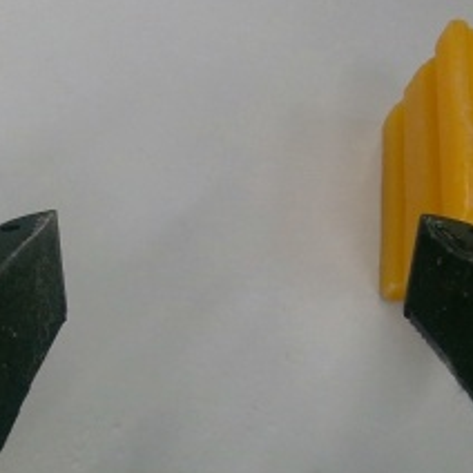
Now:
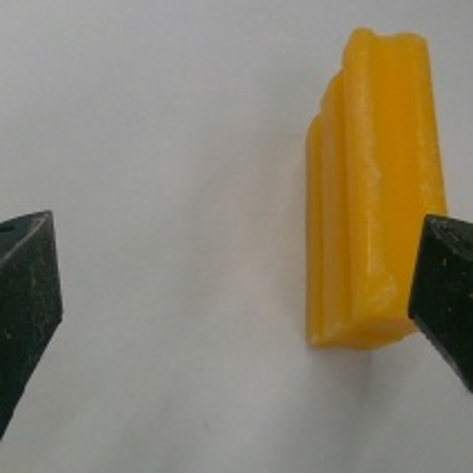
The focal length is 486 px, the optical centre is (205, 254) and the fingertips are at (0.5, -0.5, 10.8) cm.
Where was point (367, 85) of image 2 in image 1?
[463, 62]
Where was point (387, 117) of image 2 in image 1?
out of view
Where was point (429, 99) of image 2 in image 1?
out of view
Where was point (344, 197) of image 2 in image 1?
[435, 156]
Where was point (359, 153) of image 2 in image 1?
[456, 114]
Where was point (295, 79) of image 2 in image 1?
[375, 77]
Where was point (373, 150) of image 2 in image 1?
[469, 112]
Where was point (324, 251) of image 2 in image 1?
[407, 208]
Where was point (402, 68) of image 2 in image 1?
out of view
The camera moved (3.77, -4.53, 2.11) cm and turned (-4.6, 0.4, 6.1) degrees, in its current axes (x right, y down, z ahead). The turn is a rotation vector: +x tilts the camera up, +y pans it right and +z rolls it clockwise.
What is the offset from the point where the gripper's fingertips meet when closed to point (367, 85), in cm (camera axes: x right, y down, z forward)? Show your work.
Match in image 1: (463, 62)
Lens distortion: small
Without the rotation = (463, 62) rotated by (4.6, -0.4, -6.1) degrees = (444, -11)
Disparity in y = -11 − 85 = -96 px
Pixels from centre = -11 − 254 = -265 px
Depth = (focal length × move down − pixels from centre × move ahead) ÷ disparity = (486 × (-4.53) − (-265) × 2.11) ÷ (-96) = (-2201.58 − (-559.15)) ÷ (-96) = -1642.43 ÷ (-96) = 17.1 cm
Right of the camera = (x − centre x) × depth ÷ focal length = (367 − 205) × 17.1 ÷ 486 = 5.7 cm
Down from the camera = (y − centre y) × depth ÷ focal length = (85 − 254) × 17.1 ÷ 486 = -5.9 cm
Offset = (right, down, depth) − fingertips = (5.7, -5.9, 17.1) − (0.5, -0.5, 10.8) = (5.2, -5.4, 6.3) cm
Would closing now pinch that exact spot? no
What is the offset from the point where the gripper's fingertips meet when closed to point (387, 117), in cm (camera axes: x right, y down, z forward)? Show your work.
Match in image 1: out of view, so can't triangulate
Estimated depth ≈ 16.7 cm
Right of the camera = (x − centre x) × depth ÷ focal length = (387 − 205) × 16.7 ÷ 486 = 6.3 cm
Down from the camera = (y − centre y) × depth ÷ focal length = (117 − 254) × 16.7 ÷ 486 = -4.7 cm
Offset = (right, down, depth) − fingertips = (6.3, -4.7, 16.7) − (0.5, -0.5, 10.8) = (5.8, -4.2, 5.9) cm
Would closing now pinch that exact spot? no
